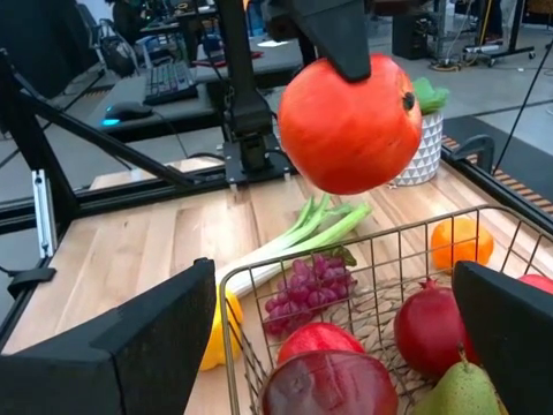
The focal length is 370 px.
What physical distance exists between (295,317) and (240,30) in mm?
450

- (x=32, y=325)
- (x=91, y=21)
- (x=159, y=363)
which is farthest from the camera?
(x=91, y=21)

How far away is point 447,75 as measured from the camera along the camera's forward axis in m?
4.140

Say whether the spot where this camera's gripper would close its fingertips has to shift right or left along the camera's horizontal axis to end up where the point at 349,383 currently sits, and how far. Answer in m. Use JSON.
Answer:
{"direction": "right", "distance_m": 0.025}

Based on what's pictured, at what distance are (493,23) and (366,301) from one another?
17.216 ft

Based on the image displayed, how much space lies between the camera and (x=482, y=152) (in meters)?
0.684

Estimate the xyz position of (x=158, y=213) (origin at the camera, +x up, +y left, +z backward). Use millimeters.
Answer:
(-12, 211, -694)

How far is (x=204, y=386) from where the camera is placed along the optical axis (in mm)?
382

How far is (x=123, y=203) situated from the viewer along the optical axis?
725 millimetres

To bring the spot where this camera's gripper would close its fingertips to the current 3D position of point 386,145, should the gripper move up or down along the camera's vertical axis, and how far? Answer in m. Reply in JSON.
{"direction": "up", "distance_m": 0.049}

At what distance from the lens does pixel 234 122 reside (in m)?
0.673

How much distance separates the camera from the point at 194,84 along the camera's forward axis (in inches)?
42.65

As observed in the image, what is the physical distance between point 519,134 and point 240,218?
2.799m

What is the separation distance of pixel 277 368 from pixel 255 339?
18.4cm

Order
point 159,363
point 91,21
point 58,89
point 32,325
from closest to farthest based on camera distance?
point 159,363
point 32,325
point 58,89
point 91,21

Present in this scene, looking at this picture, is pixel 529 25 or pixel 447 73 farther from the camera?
pixel 529 25

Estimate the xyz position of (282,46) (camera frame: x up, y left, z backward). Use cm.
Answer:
(51.0, -2.3, -118.8)

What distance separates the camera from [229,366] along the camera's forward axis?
24.2 cm

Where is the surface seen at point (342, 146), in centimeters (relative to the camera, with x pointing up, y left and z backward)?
(2.9, -3.2, -17.7)

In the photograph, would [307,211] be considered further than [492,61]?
No

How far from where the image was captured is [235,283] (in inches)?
18.01

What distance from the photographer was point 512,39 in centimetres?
416.4

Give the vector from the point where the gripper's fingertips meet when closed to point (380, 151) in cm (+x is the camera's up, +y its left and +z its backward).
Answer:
(4.6, -3.1, -6.9)

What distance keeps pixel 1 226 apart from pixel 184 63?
35.02 inches

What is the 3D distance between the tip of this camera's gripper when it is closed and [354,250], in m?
0.427

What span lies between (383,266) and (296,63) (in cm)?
69.1

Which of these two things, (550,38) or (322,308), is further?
(550,38)
